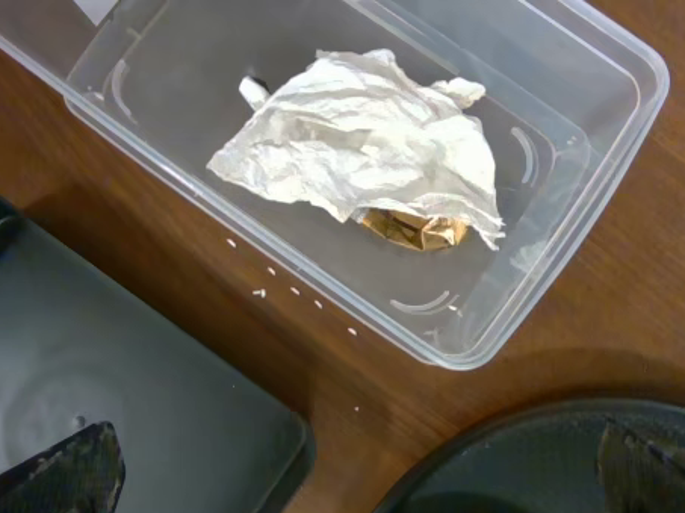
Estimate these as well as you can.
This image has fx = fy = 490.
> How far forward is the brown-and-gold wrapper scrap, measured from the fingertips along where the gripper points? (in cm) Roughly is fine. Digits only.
21
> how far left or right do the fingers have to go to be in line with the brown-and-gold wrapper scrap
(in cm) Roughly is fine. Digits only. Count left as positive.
-3
